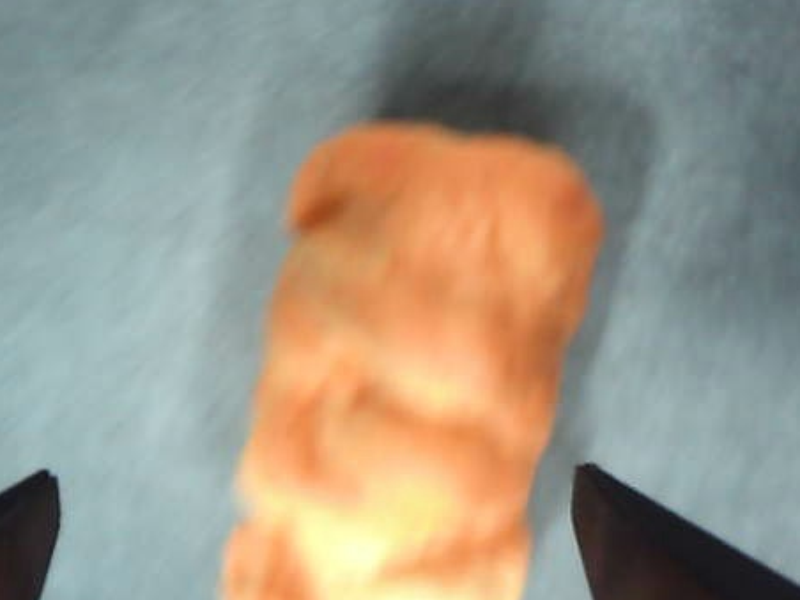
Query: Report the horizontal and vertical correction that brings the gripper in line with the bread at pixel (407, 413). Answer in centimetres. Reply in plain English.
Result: Slide 1.4 cm right and 0.9 cm up.
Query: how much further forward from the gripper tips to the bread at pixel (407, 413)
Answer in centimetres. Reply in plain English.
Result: The bread at pixel (407, 413): 0.9 cm.
